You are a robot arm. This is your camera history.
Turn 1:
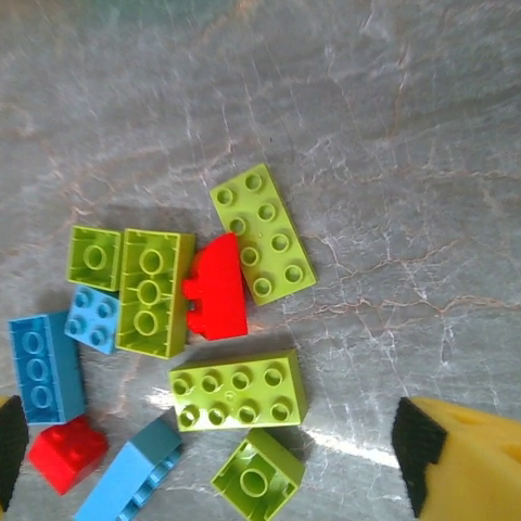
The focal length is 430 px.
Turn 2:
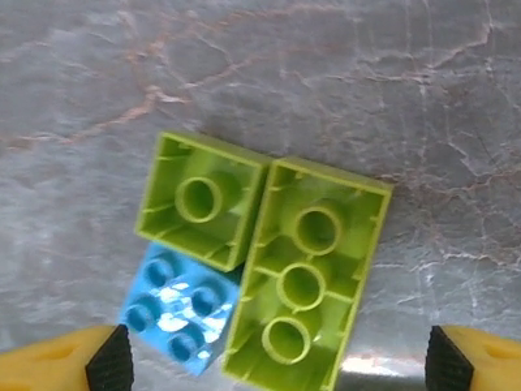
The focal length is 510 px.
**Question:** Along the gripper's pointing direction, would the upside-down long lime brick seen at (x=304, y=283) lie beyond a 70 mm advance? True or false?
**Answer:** False.

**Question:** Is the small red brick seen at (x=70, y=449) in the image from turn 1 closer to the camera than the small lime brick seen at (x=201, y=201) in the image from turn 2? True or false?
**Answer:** False.

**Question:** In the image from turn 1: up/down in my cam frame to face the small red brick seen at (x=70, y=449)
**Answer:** Down.

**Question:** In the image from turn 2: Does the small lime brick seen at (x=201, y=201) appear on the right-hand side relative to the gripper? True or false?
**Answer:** False.

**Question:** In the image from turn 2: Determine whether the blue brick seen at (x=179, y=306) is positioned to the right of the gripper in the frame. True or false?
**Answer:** False.

